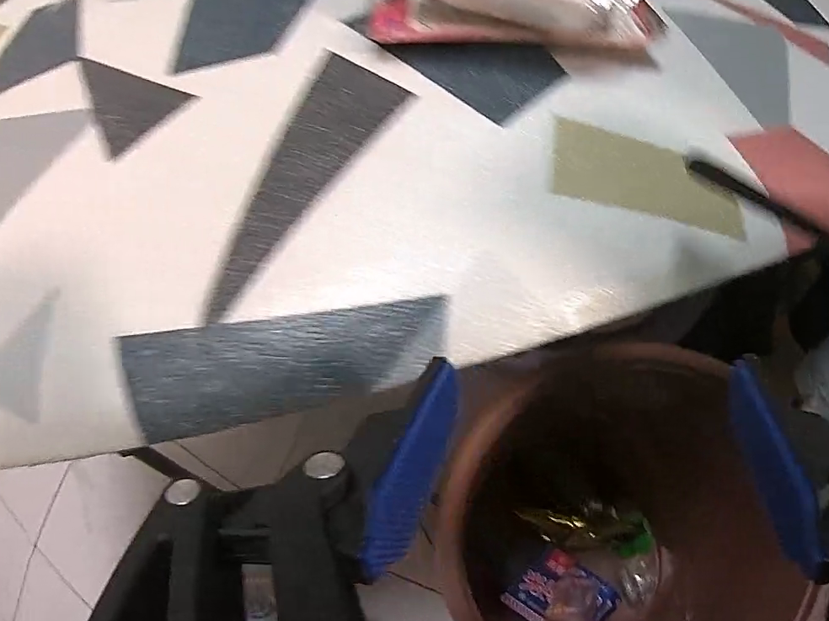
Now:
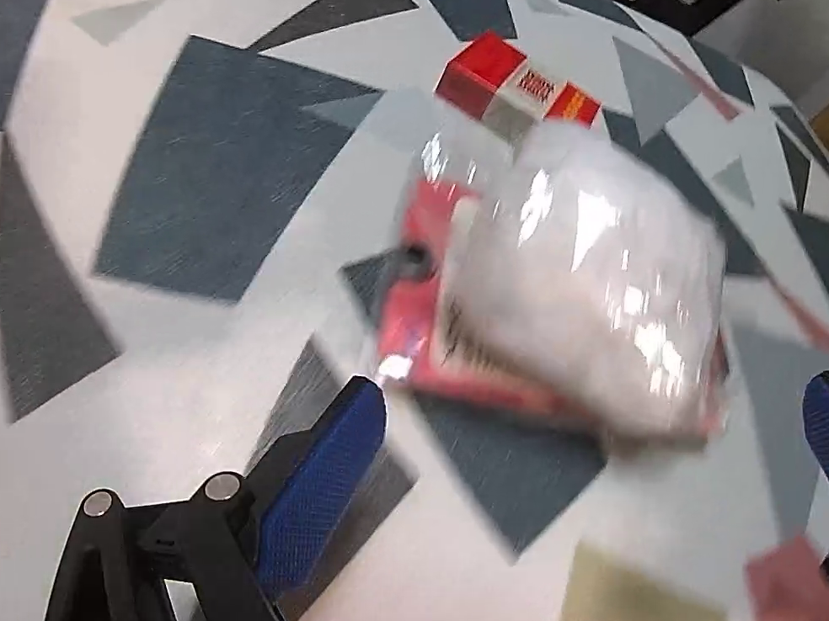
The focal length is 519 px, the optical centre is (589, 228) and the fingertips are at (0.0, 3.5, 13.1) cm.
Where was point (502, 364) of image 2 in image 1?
[462, 17]
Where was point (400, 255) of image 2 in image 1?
[376, 0]
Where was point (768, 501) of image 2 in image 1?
[738, 101]
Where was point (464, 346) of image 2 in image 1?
[433, 18]
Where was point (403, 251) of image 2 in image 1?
out of view
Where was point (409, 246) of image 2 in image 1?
out of view
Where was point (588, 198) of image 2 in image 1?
out of view
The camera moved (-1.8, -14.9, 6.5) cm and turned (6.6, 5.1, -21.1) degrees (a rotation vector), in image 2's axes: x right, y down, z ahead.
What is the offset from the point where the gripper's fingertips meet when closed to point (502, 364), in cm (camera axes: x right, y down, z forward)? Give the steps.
Same point in image 1: (462, 17)
Lens distortion: too large to triangulate
Depth by eye ≈ 18.6 cm
Right of the camera ≈ -3.2 cm
Down from the camera ≈ 5.1 cm
From the fingertips = (right, down, depth) - fingertips = (-3.2, 5.1, 18.6) - (0.0, 3.5, 13.1) = (-3.2, 1.6, 5.5) cm
Between the fingers? no
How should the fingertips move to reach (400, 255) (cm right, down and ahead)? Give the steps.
Same point in image 1: (376, 0)
Lens distortion: too large to triangulate
Depth by eye ≈ 19.1 cm
Right of the camera ≈ -7.3 cm
Down from the camera ≈ 1.1 cm
From the fingertips = (right, down, depth) - fingertips = (-7.3, 1.1, 19.1) - (0.0, 3.5, 13.1) = (-7.3, -2.4, 6.0) cm
Between the fingers? no
